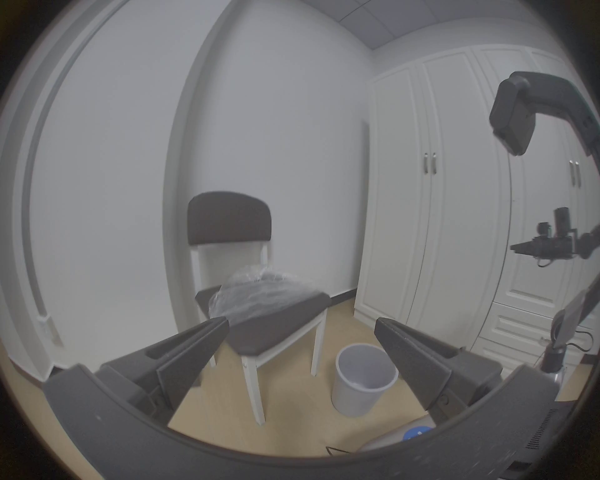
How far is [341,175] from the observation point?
1110 mm

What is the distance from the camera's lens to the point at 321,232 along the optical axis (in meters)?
1.092

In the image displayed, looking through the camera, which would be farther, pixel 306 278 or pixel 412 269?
pixel 306 278

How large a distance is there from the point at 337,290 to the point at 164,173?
51.89 inches

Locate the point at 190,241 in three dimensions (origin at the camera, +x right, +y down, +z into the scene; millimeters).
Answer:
(-383, 1, 500)

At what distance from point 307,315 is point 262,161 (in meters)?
0.760

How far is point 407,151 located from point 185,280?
134.7cm

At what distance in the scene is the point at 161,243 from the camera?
0.389m

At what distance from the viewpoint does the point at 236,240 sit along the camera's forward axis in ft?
2.099

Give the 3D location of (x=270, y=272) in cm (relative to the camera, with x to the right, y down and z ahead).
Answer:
(-11.8, 12.3, 64.1)

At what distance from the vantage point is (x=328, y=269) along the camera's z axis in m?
1.193

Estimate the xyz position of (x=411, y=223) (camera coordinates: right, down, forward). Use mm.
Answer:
(600, -96, 759)

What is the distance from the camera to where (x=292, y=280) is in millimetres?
619

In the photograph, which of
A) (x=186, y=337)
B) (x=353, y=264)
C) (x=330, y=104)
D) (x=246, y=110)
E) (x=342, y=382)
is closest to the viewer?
(x=186, y=337)

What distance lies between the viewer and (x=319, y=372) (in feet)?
2.137

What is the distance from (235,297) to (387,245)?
0.860 meters

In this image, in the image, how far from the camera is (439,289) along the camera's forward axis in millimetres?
632

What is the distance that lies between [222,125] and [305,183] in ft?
1.845

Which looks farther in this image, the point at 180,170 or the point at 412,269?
the point at 412,269

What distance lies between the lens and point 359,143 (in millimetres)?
1166

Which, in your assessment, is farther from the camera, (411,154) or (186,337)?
(411,154)

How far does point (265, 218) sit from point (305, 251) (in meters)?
0.396

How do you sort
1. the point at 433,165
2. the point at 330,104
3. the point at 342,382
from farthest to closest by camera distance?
the point at 330,104 > the point at 433,165 > the point at 342,382
